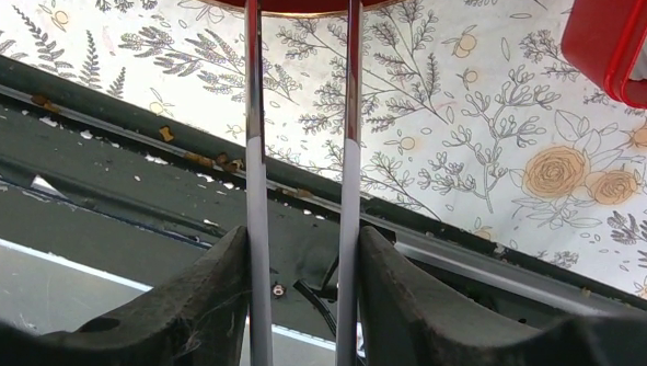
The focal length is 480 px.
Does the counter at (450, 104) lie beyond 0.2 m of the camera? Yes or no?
Yes.
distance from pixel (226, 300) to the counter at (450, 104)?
About 0.224 m.
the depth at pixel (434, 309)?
About 0.081 m.
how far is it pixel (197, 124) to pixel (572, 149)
About 0.236 m.
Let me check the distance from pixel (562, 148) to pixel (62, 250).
About 0.366 m.
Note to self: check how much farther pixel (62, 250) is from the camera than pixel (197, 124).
About 0.062 m.
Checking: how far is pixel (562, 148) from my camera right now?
About 0.299 m.
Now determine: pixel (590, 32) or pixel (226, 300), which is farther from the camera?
Pixel (590, 32).
